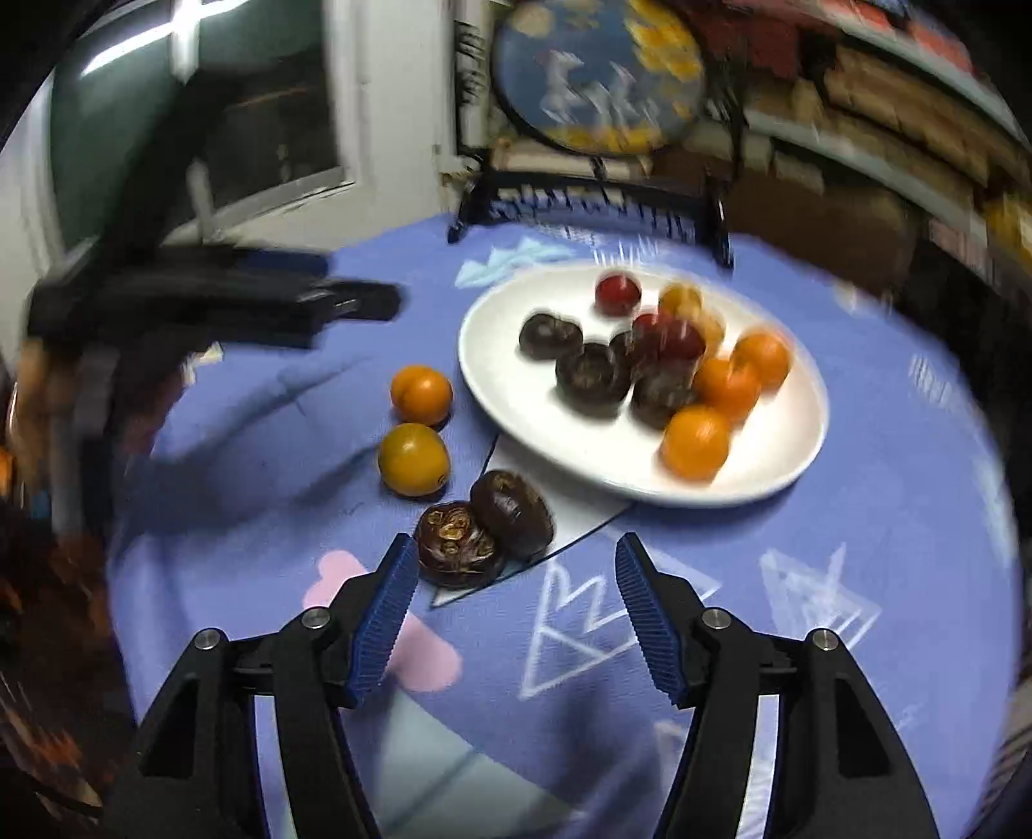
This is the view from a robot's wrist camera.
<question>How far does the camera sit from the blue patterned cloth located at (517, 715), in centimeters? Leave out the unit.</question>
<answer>12.9</answer>
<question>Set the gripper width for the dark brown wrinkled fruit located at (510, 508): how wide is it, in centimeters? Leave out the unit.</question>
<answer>2.6</answer>
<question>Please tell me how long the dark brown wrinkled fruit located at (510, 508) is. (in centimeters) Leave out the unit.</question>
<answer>4.2</answer>
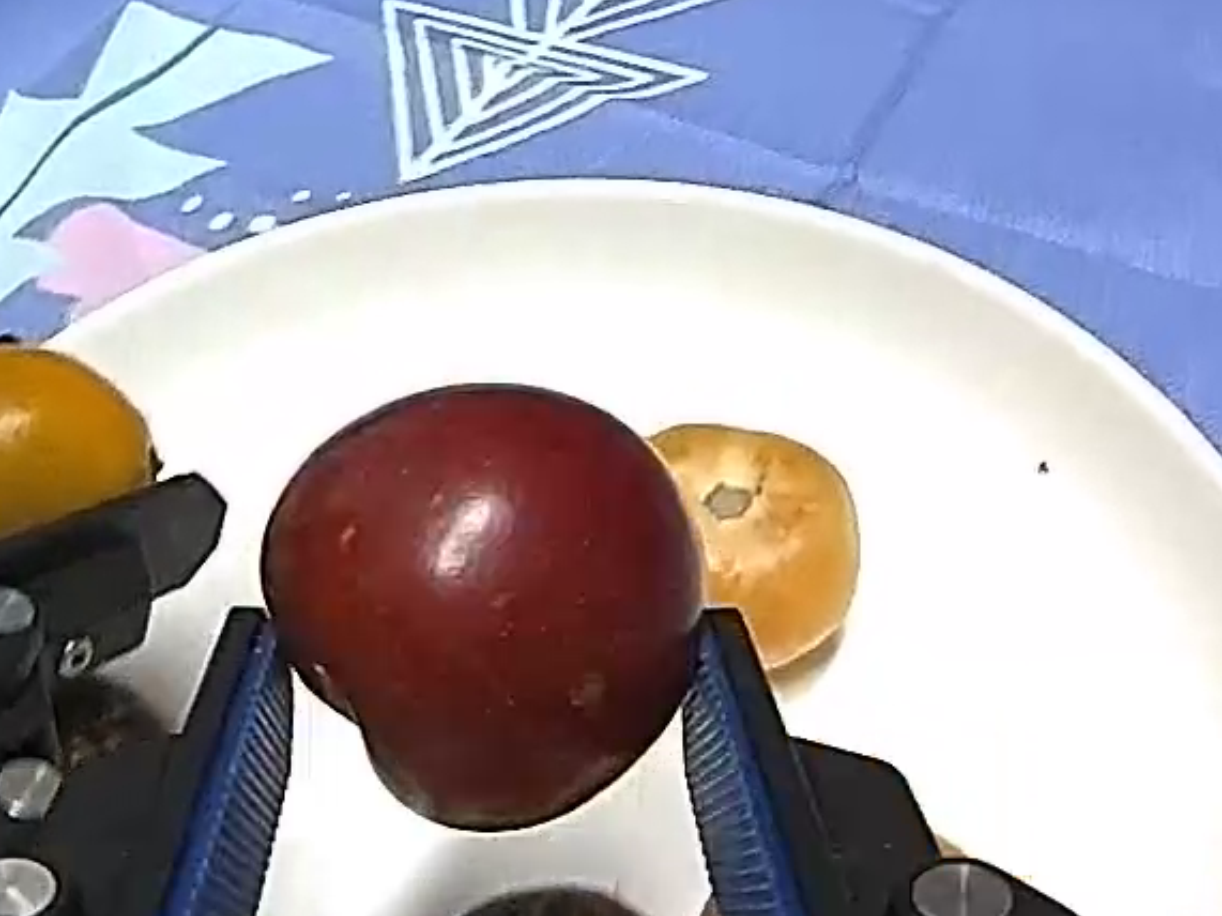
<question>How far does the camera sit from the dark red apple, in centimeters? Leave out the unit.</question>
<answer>9.9</answer>
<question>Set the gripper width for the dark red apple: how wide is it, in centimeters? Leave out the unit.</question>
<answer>3.4</answer>
